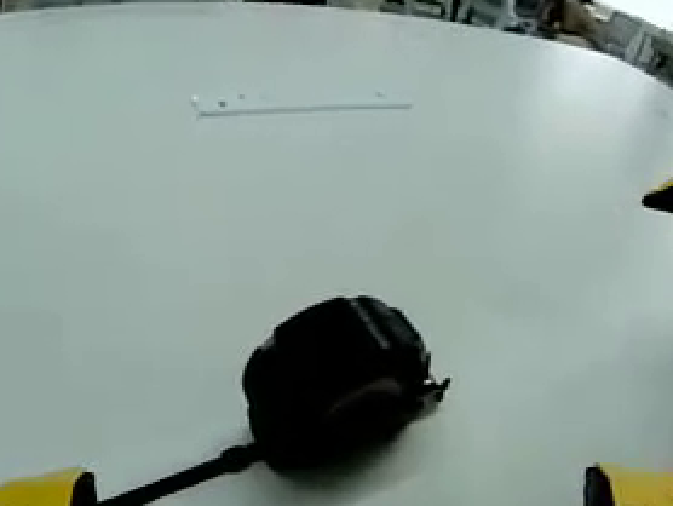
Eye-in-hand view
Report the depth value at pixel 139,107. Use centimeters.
approx. 52.2 cm
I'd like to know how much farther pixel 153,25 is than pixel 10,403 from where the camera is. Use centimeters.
approx. 54.7 cm
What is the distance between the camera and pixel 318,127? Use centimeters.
approx. 56.1 cm
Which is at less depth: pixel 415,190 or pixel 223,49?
pixel 415,190
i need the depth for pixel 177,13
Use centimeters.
approx. 86.8 cm
